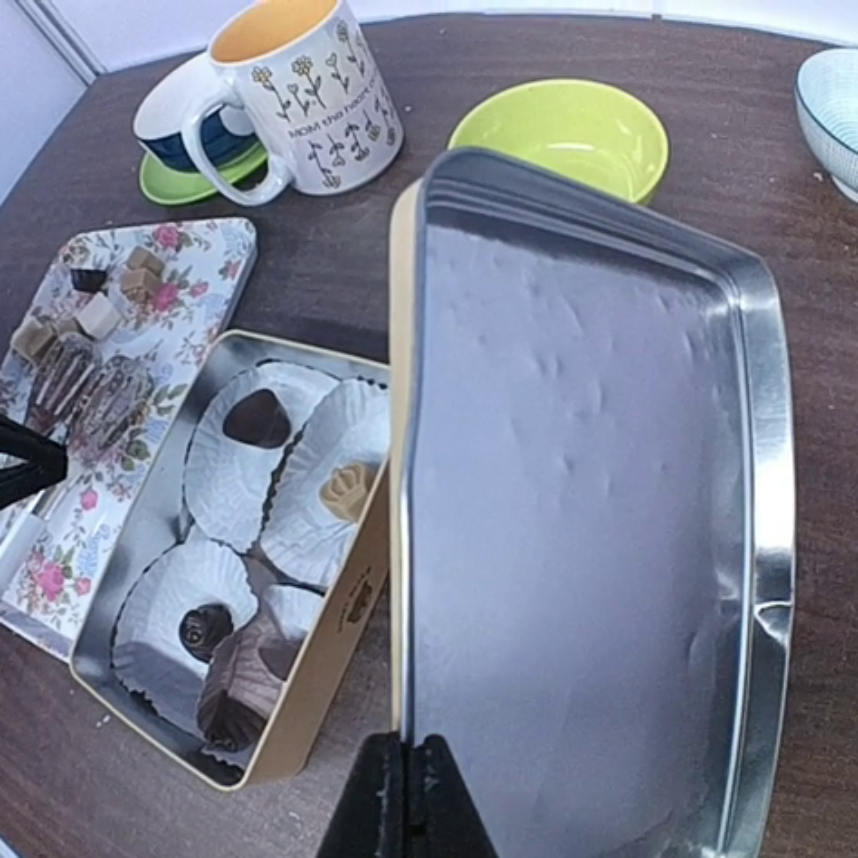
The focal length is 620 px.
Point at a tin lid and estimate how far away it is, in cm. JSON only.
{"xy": [594, 462], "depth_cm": 10.9}
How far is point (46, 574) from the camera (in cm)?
33.6
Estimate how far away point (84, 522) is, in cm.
34.1
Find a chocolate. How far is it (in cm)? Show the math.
Pixel: (256, 420)
Opposite edges: (257, 391), (257, 446)
Size in the image = 446 - 391 = 55 px
Real size: about 2.9 cm
Depth = focal length * real size / size in the image = 620 * 2.9 / 55 = 32.7 cm
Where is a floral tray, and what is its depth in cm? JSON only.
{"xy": [167, 330], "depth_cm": 38.0}
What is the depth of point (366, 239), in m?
0.359
